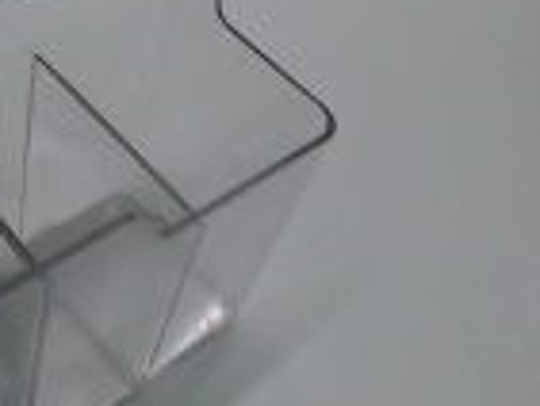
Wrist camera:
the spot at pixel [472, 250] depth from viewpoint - 30.3cm
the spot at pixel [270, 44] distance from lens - 34.7cm
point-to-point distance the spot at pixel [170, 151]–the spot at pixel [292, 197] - 5.1cm
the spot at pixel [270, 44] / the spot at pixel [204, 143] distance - 13.1cm
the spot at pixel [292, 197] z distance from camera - 20.1cm
